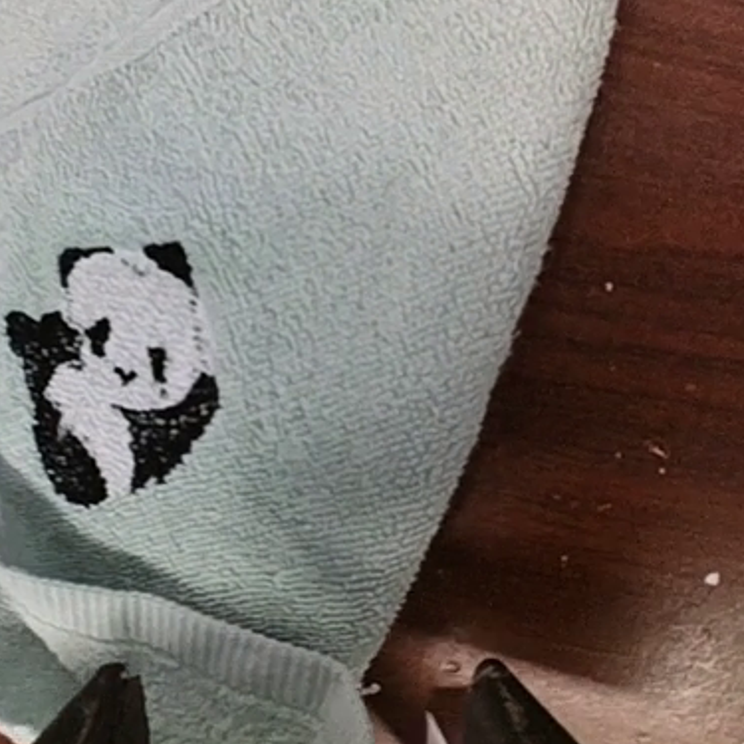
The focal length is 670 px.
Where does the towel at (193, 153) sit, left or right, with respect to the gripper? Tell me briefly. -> Left, I think.
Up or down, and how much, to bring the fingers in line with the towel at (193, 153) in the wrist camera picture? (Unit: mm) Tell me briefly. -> Should be 69 mm up.
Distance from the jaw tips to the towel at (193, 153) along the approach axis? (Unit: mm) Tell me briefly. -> 66 mm from the fingertips.
